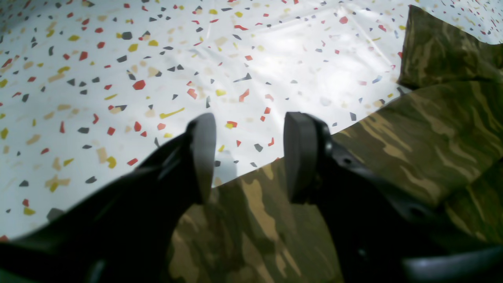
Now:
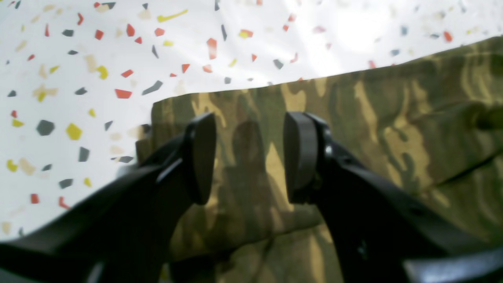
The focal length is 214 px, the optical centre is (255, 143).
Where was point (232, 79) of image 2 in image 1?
[221, 163]
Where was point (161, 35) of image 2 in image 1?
[162, 129]
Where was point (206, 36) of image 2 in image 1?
hidden
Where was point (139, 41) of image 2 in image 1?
[144, 134]
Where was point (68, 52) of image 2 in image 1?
[82, 147]
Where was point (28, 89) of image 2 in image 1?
[40, 180]
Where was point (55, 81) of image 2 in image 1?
[68, 172]
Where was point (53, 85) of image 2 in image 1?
[66, 176]
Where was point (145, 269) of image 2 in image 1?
on the gripper
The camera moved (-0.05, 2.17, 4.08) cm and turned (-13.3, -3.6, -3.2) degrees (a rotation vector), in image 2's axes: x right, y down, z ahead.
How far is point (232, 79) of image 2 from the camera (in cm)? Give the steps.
Same point in image 1: (221, 163)
Lens distortion: small
Without the rotation = (221, 163) rotated by (13.3, 3.6, 3.2) degrees = (235, 112)
Parallax in y = 112 − 79 = 33 px
Pixels from centre = 112 − 143 = -31 px
Depth = (focal length × move down − pixels from centre × move ahead) / parallax = (214 × 2.17 − (-31) × 4.08) / 33 = (464.38 − (-126.48)) / 33 = 590.86 / 33 = 17.9 cm
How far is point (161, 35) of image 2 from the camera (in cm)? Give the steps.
Same point in image 1: (162, 129)
Lens distortion: small
Without the rotation = (162, 129) rotated by (13.3, 3.6, 3.2) degrees = (176, 73)
Parallax in y = 73 − 35 = 38 px
Pixels from centre = 73 − 143 = -70 px
Depth = (focal length × move down − pixels from centre × move ahead) / parallax = (214 × 2.17 − (-70) × 4.08) / 38 = (464.38 − (-285.6)) / 38 = 749.98 / 38 = 19.7 cm
